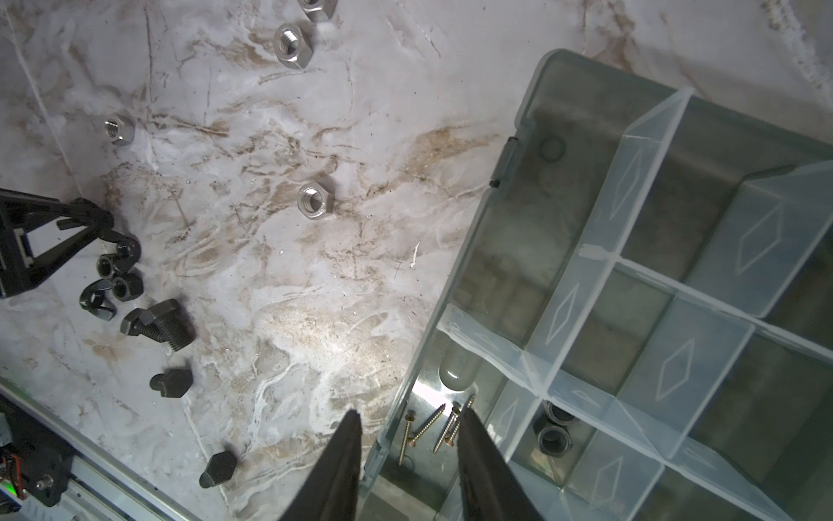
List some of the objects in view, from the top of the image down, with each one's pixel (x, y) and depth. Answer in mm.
silver hex nut: [292, 47], 220 mm
silver hex nut: [118, 129], 249 mm
silver hex nut: [314, 201], 227 mm
black hex nut: [105, 269], 269 mm
black hex nut: [128, 287], 261 mm
clear plastic organizer box: [696, 302], 160 mm
black hex bolt: [166, 315], 250 mm
black hex bolt: [131, 325], 253 mm
black hex bolt: [174, 383], 255 mm
black hex nut: [220, 469], 254 mm

